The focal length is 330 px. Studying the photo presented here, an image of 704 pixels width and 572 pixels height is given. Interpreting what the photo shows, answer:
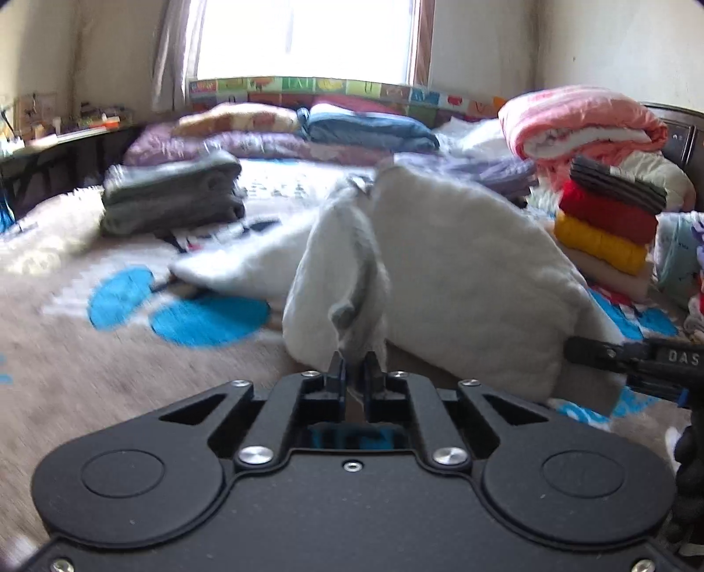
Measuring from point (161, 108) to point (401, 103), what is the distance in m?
1.273

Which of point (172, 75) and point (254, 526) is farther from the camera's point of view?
point (172, 75)

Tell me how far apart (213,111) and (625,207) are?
1504 mm

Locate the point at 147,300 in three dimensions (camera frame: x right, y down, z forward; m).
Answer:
(-0.206, 0.017, 0.283)

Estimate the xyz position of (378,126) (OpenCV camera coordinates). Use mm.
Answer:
(101, -631, 1217)

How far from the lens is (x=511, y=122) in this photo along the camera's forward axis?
928mm

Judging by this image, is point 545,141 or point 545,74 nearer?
point 545,141

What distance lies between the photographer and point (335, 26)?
1412mm

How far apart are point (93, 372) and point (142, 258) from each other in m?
0.217

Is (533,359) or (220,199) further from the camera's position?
(220,199)

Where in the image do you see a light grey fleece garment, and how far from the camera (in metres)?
(462, 264), 0.202 metres

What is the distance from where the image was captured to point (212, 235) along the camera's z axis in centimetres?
44.4

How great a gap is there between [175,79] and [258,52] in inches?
18.70

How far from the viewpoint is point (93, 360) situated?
0.198 metres

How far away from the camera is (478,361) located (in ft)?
0.644

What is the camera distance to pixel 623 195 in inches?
14.95

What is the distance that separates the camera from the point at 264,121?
121.7 centimetres

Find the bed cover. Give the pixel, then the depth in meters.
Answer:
[132,374], 0.197 meters

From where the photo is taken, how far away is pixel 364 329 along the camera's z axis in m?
0.138
